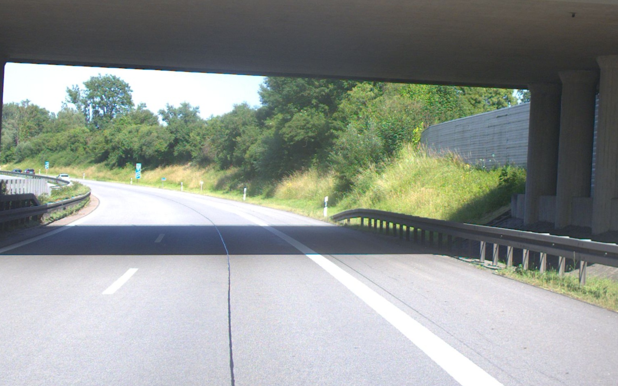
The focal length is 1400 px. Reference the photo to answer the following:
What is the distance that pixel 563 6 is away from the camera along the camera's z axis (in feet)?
88.3

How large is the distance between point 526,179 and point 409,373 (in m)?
37.9

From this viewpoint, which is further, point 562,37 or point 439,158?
point 439,158

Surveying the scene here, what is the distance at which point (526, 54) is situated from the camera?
34.9m

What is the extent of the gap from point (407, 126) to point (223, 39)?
45317mm

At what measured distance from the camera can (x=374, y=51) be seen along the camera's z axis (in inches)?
1406

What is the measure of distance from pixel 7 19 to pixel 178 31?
4.04m

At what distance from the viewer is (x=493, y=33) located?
31.3 metres

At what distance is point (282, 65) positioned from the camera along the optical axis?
131 feet

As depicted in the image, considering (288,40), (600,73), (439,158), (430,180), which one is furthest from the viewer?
(439,158)

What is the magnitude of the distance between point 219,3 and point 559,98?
52.2 ft

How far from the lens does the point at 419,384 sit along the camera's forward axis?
11.0m

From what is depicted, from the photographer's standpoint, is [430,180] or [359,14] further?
[430,180]

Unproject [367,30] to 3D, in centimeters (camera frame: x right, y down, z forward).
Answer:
(132, -364, 3178)

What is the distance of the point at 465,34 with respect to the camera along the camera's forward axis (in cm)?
3163

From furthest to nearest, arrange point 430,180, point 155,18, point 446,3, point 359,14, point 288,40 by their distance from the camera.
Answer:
point 430,180 > point 288,40 > point 155,18 > point 359,14 > point 446,3

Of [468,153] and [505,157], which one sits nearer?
[505,157]

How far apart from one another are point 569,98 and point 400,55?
759cm

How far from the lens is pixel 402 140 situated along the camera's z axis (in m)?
79.7

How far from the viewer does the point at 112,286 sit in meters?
21.1

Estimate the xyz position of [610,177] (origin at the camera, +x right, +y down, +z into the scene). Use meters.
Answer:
(7.38, -0.37, 34.50)

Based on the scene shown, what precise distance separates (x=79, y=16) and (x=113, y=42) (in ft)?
15.0

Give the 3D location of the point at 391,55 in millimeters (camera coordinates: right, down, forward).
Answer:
(2126, -3526, 36346)
